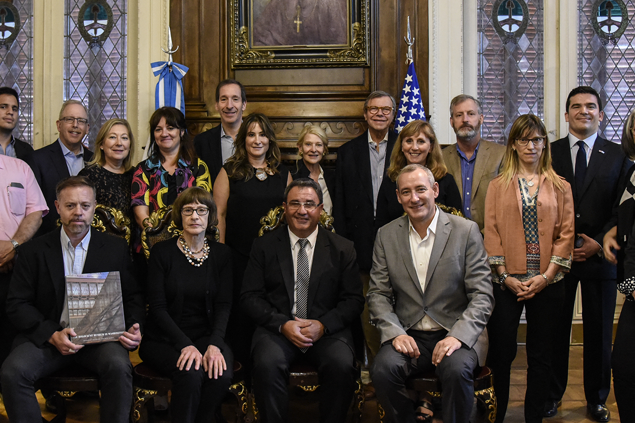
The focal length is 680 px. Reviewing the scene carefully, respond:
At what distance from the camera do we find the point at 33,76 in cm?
597

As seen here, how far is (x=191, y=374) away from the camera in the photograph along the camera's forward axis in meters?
2.99

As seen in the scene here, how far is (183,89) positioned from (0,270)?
2.72 m

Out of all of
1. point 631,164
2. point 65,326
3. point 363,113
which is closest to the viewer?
point 65,326

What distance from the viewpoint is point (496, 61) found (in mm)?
5912

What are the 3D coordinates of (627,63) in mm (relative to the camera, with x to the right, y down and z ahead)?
(2600, -1247, 5869)

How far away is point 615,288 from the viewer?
3.87 m

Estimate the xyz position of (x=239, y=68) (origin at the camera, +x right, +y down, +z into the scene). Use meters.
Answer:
(-0.66, -1.20, 5.74)

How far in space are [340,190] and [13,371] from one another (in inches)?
78.9

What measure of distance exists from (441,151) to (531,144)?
54cm

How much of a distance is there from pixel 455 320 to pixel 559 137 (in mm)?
3224

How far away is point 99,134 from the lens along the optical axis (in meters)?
3.77

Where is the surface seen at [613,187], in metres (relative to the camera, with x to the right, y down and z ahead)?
(1.60, -0.13, 3.74)

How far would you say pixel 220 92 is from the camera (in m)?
4.25

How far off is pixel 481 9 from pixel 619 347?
11.9ft

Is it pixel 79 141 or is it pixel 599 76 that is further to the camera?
pixel 599 76

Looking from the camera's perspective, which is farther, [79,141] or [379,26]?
[379,26]

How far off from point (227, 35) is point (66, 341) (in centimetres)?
345

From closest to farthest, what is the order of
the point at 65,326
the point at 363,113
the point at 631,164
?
the point at 65,326 → the point at 631,164 → the point at 363,113

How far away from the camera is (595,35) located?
5871 mm

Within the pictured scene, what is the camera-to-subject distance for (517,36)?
5905mm

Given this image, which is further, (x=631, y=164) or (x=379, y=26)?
(x=379, y=26)

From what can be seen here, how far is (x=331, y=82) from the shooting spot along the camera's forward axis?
5.73 meters
